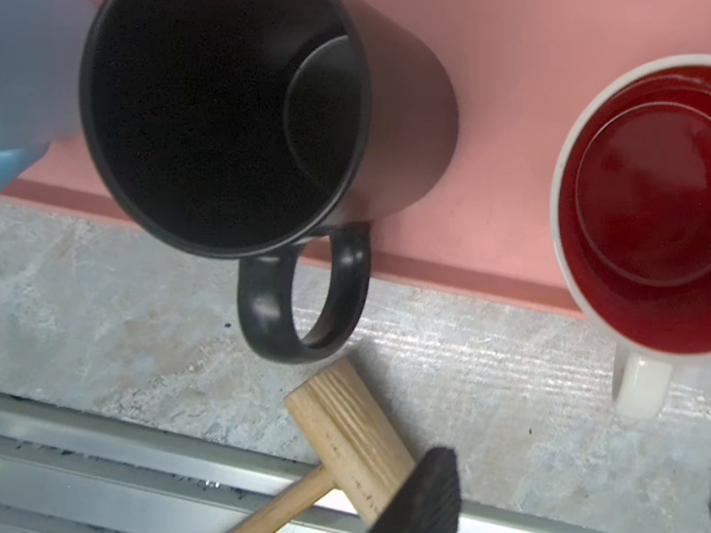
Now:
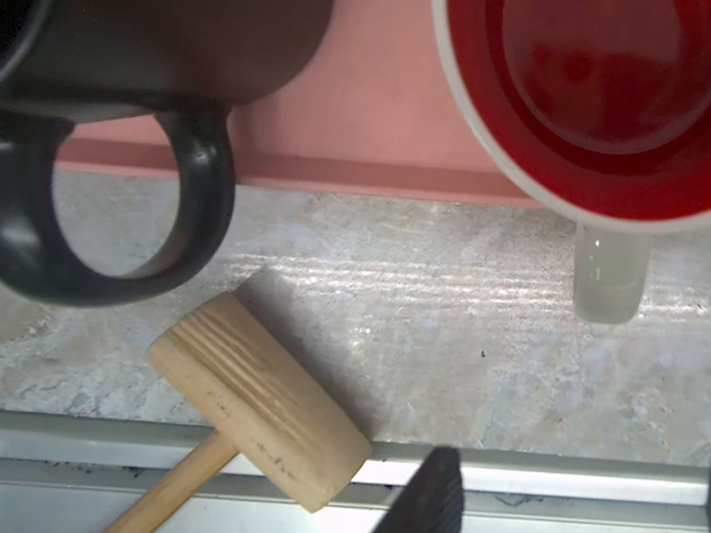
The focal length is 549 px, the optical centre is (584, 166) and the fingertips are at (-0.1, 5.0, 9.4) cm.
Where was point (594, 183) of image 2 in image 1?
[635, 315]
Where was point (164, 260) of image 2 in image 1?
[319, 333]
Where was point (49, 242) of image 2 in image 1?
[283, 321]
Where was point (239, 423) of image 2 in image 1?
[345, 463]
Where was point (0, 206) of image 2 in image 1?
[261, 294]
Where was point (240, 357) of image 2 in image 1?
[352, 410]
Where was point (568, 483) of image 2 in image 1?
out of view
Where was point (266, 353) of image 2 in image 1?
[369, 409]
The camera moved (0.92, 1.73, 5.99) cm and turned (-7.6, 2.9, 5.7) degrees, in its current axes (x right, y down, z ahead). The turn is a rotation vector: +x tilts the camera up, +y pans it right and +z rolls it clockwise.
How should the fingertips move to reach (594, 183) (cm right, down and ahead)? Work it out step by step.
Match in image 1: (635, 315)
Lens distortion: small, but non-square pixels can throw off triangulation
Estimated depth ≈ 13.7 cm
Right of the camera = (x − centre x) × depth / focal length = (594 − 584) × 13.7 / 549 = 0.2 cm
Down from the camera = (y − centre y) × depth / focal length = (183 − 166) × 13.7 / 549 = 0.4 cm
Offset = (right, down, depth) − fingertips = (0.2, 0.4, 13.7) − (-0.1, 5.0, 9.4) = (0.3, -4.6, 4.3) cm
Between the fingers? no
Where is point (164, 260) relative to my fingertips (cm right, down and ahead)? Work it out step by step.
Match in image 1: (319, 333)
Lens distortion: small
With the camera's turn undone = (319, 333) rotated by (7.6, -2.9, -5.7) degrees = (308, 286)
Disparity in x = 308 − 164 = 144 px
Pixels from centre = 308 − 584 = -276 px
Depth = (focal length × move right − pixels from centre × move ahead) / disparity = (549 × 0.92 − (-276) × 5.99) / 144 = (505.08 − (-1653.24)) / 144 = 2158.32 / 144 = 15.0 cm
Right of the camera ≈ -11.5 cm
Down from the camera ≈ 2.4 cm
Offset = (right, down, depth) − fingertips = (-11.5, 2.4, 15.0) − (-0.1, 5.0, 9.4) = (-11.4, -2.6, 5.6) cm
Between the fingers? no
